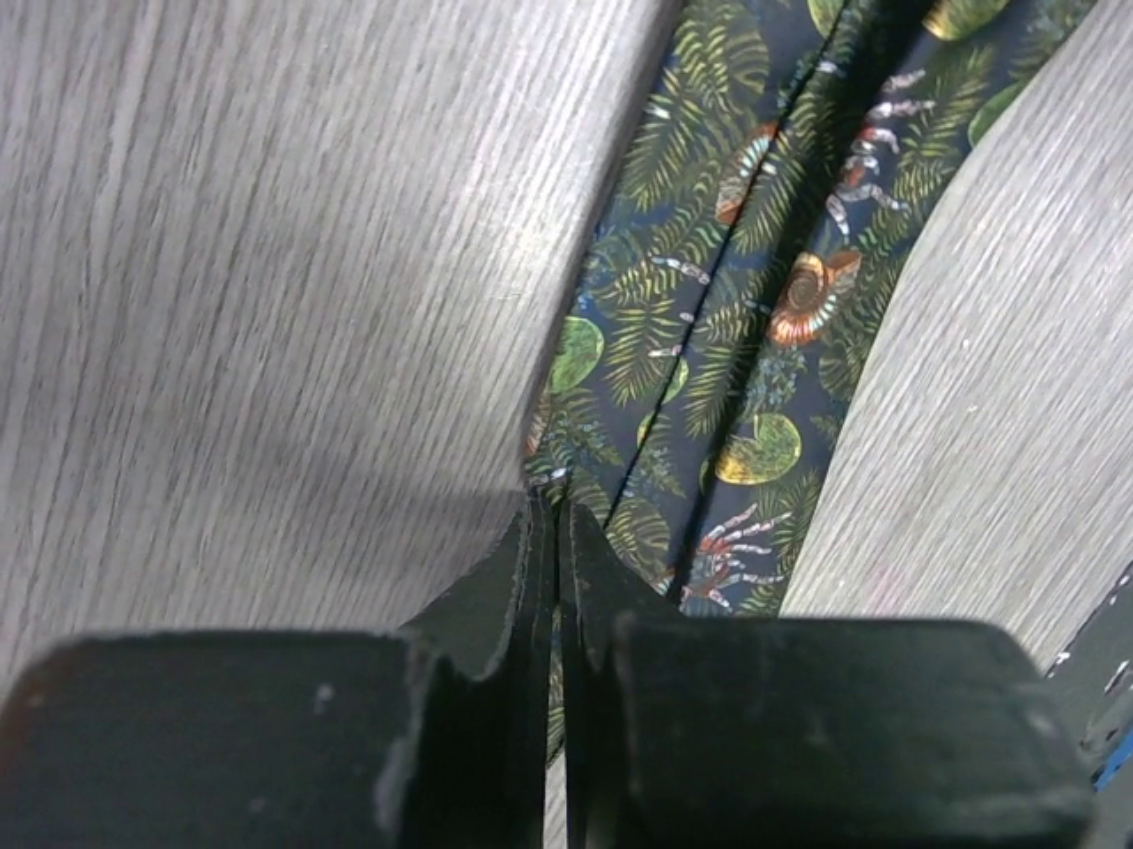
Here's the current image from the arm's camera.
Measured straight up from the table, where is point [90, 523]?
About 0.0 centimeters.
